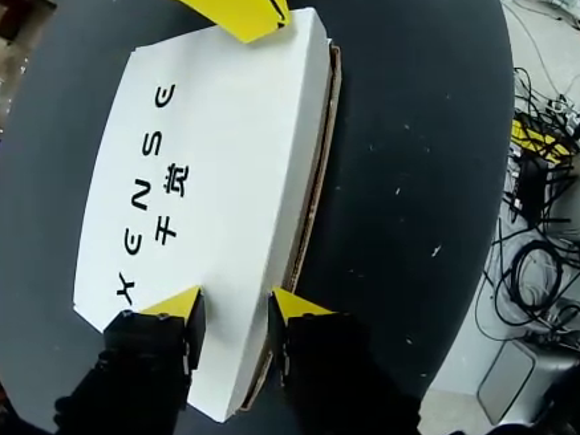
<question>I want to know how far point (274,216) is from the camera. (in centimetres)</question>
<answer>Close to 10.0 centimetres.</answer>
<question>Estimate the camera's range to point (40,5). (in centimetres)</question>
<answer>That's 184.9 centimetres.</answer>
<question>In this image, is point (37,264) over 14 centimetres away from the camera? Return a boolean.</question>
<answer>True</answer>
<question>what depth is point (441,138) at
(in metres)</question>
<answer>0.139 metres, roughly.</answer>
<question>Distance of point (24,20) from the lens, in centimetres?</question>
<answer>202.0 centimetres from the camera.</answer>
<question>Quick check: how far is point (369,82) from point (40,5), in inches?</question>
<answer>Around 189.5 inches.</answer>
